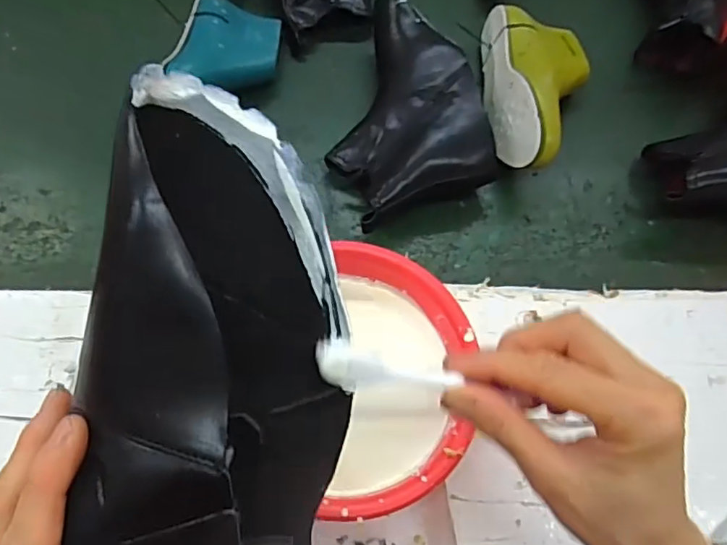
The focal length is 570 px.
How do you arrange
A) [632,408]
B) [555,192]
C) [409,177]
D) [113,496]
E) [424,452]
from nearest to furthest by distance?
[113,496] → [632,408] → [424,452] → [409,177] → [555,192]

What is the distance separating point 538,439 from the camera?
0.261 metres

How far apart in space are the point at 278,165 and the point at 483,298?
28.5 cm

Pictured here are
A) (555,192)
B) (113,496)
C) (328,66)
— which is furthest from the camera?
(328,66)

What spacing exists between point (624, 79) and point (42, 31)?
27.71 inches

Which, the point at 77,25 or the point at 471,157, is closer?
the point at 471,157

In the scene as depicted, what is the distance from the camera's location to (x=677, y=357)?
49.2cm

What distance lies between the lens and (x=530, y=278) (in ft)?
1.815

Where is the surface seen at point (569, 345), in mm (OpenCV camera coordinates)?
(96, 34, 268)

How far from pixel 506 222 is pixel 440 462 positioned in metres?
0.292

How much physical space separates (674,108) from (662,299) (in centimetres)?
29.3

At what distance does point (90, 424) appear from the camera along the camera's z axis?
8.08 inches

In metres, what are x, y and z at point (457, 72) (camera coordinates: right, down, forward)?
(0.092, -0.197, 0.576)

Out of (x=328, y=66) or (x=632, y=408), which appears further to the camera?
(x=328, y=66)

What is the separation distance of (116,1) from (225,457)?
0.724 m

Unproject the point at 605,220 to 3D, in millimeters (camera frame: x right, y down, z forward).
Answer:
(246, -52, 593)

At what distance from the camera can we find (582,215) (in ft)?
1.947

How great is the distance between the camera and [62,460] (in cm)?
19.3

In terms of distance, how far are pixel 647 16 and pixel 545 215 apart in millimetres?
326

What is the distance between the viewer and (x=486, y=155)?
1.859 ft

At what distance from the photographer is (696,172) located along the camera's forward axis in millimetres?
545

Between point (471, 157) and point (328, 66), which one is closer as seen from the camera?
point (471, 157)

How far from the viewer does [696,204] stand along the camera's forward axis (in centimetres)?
57.4
